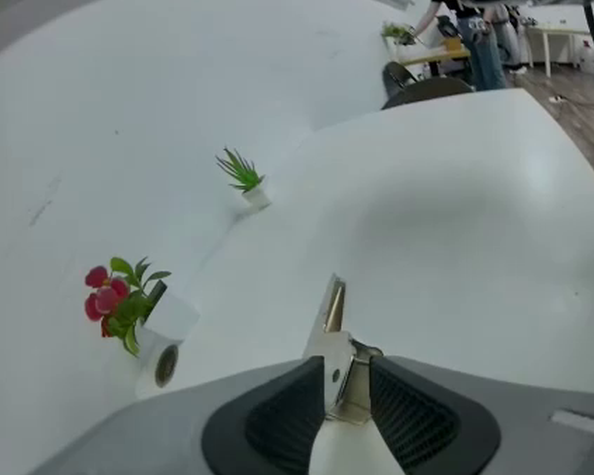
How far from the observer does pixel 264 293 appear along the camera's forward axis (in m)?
0.260

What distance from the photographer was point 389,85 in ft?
4.137

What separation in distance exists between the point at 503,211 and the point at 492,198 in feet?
0.071

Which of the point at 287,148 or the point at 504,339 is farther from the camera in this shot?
the point at 287,148

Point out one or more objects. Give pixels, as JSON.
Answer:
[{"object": "metal clip", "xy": [333, 316]}]

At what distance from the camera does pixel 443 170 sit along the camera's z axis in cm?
22.3

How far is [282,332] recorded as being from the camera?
0.668ft

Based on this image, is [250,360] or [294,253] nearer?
[250,360]

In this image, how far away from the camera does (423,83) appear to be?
893 millimetres

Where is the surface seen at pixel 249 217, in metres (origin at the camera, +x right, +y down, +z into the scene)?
(-0.099, -0.042, 0.448)

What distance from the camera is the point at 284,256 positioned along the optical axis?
0.288 meters

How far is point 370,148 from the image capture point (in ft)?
1.223

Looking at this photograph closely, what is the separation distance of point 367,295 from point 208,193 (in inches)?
15.62

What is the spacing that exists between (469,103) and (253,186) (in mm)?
478

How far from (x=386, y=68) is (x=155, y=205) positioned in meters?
1.697

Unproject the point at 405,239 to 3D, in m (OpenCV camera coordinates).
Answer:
(0.106, 0.001, 0.191)

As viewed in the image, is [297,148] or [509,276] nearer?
[509,276]

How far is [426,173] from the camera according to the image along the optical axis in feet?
0.781
